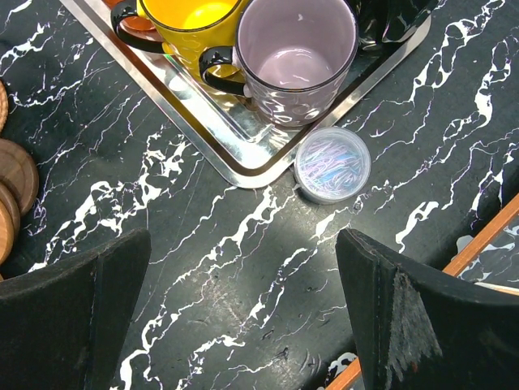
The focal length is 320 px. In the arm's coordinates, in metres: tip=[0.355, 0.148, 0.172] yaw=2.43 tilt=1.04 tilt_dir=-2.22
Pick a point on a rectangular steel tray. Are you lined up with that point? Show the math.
Rectangular steel tray: pixel (251, 150)
Where the gripper would land, going straight down: (266, 241)
Gap right in the image ≈ -0.013 m
Gap up in the image ≈ 0.087 m
Image right, in the arm's axes = (cos(yaw), sin(yaw)) = (cos(2.43), sin(2.43)) = (-0.757, 0.653)
Image up, in the arm's axes = (-sin(yaw), cos(yaw)) = (-0.653, -0.757)
Move = gap right · image right + gap up · image up = -0.013 · (-0.757, 0.653) + 0.087 · (-0.653, -0.757) = (-0.047, -0.074) m
New position = tip + move = (0.355, 0.148) + (-0.047, -0.074) = (0.308, 0.074) m
Length of the move = √((-0.047)² + (-0.074)²) = 0.088 m
Lined up (within 0.02 m)? 0.088 ≥ 0.02, so no
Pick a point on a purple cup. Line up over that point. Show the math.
Purple cup: pixel (294, 50)
Where the gripper would land, going straight down: (266, 241)
Gap right in the image ≈ 0.031 m
Gap up in the image ≈ 0.179 m
Image right, in the arm's axes = (cos(yaw), sin(yaw)) = (cos(2.43), sin(2.43)) = (-0.757, 0.653)
Image up, in the arm's axes = (-sin(yaw), cos(yaw)) = (-0.653, -0.757)
Move = gap right · image right + gap up · image up = 0.031 · (-0.757, 0.653) + 0.179 · (-0.653, -0.757) = (-0.140, -0.115) m
New position = tip + move = (0.355, 0.148) + (-0.140, -0.115) = (0.215, 0.033) m
Length of the move = √((-0.140)² + (-0.115)²) = 0.181 m
Lined up to begin with (within 0.02 m)? 0.181 ≥ 0.02, so no
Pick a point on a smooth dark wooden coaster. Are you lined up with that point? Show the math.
Smooth dark wooden coaster: pixel (19, 172)
Where the gripper would land, going straight down: (266, 241)
Gap right in the image ≈ -0.254 m
Gap up in the image ≈ 0.071 m
Image right, in the arm's axes = (cos(yaw), sin(yaw)) = (cos(2.43), sin(2.43)) = (-0.757, 0.653)
Image up, in the arm's axes = (-sin(yaw), cos(yaw)) = (-0.653, -0.757)
Move = gap right · image right + gap up · image up = -0.254 · (-0.757, 0.653) + 0.071 · (-0.653, -0.757) = (0.146, -0.220) m
New position = tip + move = (0.355, 0.148) + (0.146, -0.220) = (0.501, -0.072) m
Length of the move = √(0.146² + (-0.220)²) = 0.264 m
Lined up (within 0.02 m)? 0.264 ≥ 0.02, so no
